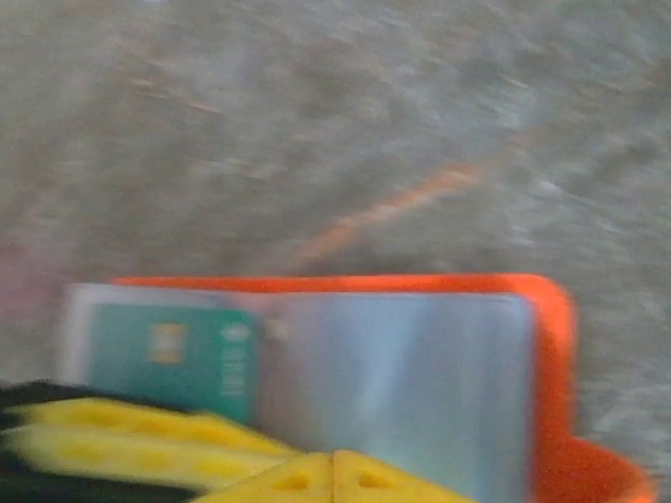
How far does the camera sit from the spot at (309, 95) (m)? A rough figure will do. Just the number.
0.16

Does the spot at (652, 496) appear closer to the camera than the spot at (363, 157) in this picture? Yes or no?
Yes.

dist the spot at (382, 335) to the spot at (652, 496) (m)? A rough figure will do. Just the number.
0.06

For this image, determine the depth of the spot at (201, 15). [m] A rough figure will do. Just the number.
0.20

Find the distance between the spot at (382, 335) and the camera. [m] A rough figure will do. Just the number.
0.13

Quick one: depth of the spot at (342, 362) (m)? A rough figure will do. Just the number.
0.13

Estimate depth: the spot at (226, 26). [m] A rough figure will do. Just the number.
0.19

